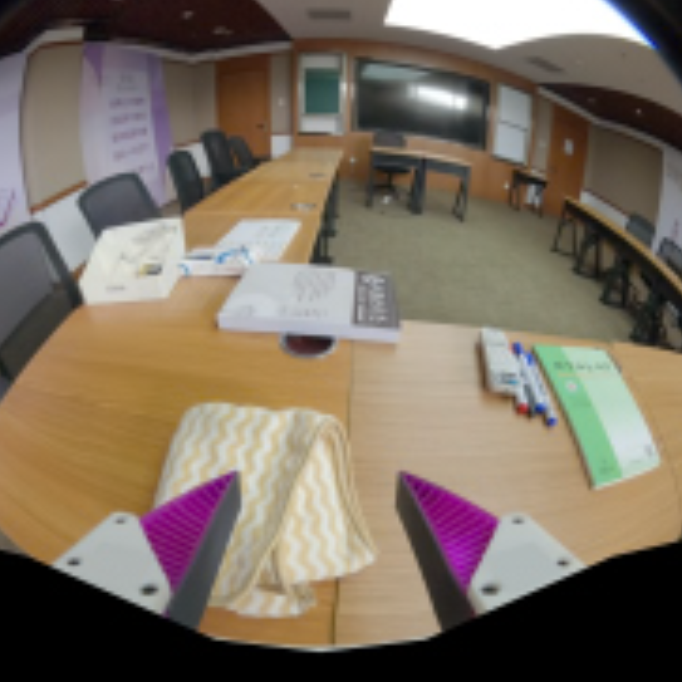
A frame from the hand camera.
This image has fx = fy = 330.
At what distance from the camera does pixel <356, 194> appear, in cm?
It's about 437.9 cm away.
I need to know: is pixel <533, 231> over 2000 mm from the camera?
Yes
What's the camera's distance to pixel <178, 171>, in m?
The depth is 1.590 m.
